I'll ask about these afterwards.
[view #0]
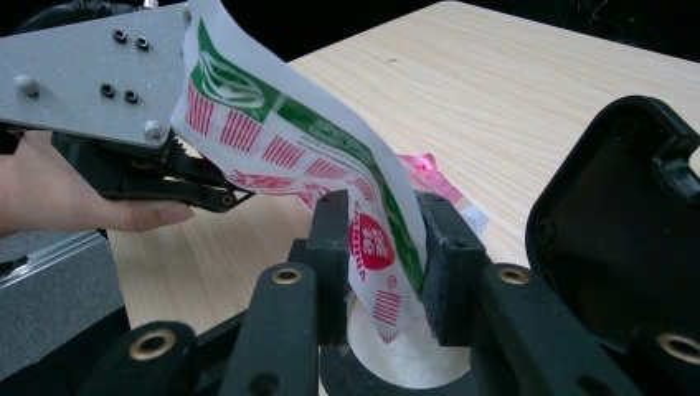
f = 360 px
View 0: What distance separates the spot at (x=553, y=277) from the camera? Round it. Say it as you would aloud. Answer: Fourteen centimetres.
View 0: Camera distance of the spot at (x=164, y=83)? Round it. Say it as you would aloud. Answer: Thirteen centimetres.
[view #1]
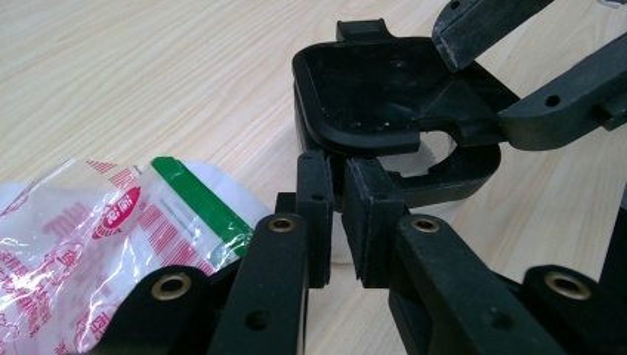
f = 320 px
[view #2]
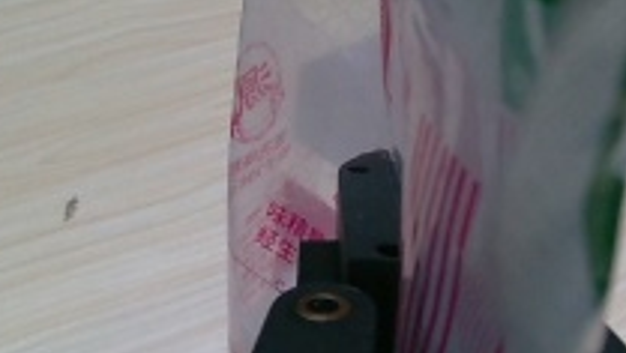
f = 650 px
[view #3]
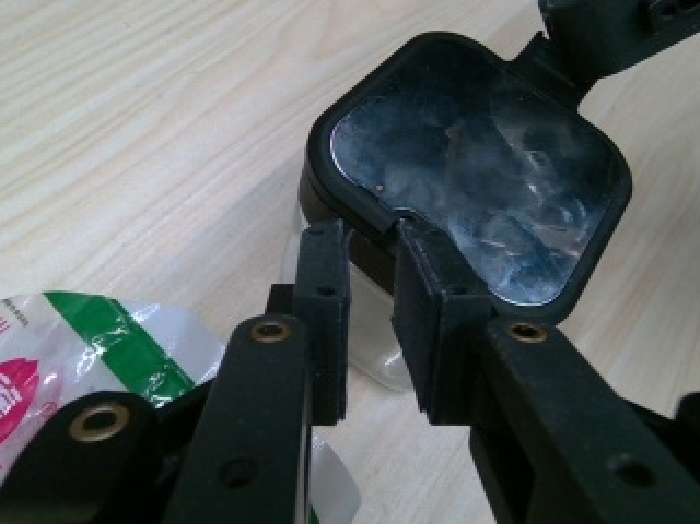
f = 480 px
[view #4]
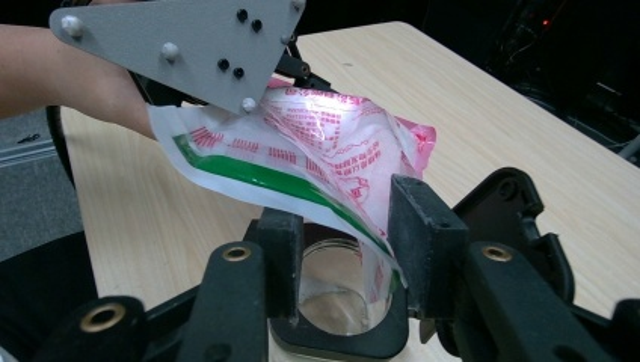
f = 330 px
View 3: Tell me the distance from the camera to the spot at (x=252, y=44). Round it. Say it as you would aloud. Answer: Twenty-four centimetres.
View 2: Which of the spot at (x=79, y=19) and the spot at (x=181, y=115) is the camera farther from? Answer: The spot at (x=79, y=19).
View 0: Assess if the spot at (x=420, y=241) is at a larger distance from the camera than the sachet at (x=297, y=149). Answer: Nope.
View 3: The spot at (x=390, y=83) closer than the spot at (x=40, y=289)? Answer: Yep.
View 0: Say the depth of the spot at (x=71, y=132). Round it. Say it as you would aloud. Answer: Eleven centimetres.
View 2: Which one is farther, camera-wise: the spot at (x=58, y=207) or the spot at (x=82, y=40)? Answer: The spot at (x=82, y=40).
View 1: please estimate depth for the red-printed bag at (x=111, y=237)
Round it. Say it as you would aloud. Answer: Fourteen centimetres.
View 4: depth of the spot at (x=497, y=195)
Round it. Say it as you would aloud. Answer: Sixteen centimetres.
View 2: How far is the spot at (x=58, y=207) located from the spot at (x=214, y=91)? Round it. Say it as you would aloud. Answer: Eleven centimetres.
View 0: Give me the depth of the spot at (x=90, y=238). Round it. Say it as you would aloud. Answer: One hundred twenty-two centimetres.
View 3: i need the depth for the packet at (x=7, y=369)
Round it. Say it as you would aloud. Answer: Eleven centimetres.
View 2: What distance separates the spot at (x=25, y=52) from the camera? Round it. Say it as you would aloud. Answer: Forty-two centimetres.
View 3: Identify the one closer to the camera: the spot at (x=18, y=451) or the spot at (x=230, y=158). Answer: The spot at (x=18, y=451).
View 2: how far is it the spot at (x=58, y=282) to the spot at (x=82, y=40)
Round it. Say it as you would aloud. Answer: Nineteen centimetres.
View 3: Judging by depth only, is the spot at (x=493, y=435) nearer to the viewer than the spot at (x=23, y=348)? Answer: Yep.
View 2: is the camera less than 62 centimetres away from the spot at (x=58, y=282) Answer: Yep.
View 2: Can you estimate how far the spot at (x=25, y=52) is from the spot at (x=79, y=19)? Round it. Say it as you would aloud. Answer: Four centimetres.
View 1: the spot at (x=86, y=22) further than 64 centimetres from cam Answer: Nope.
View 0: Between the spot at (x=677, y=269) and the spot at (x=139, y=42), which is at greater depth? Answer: The spot at (x=139, y=42).
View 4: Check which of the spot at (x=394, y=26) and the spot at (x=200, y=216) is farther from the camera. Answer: The spot at (x=394, y=26).
